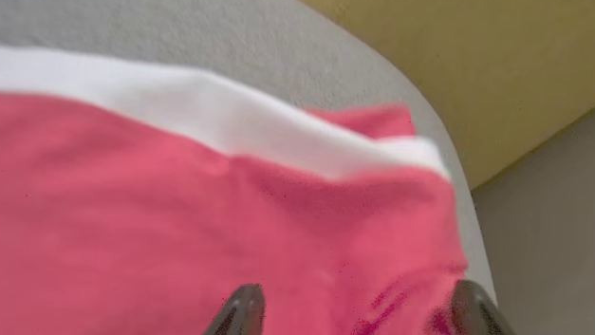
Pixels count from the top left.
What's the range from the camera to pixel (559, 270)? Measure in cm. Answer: 45.7 cm.
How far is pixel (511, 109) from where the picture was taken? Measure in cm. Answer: 46.2 cm.
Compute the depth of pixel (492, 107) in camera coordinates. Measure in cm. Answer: 45.9 cm.
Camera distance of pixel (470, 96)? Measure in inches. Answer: 17.6 in.
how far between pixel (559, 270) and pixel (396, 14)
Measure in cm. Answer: 30.5 cm.
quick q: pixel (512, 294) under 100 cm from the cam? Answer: Yes.
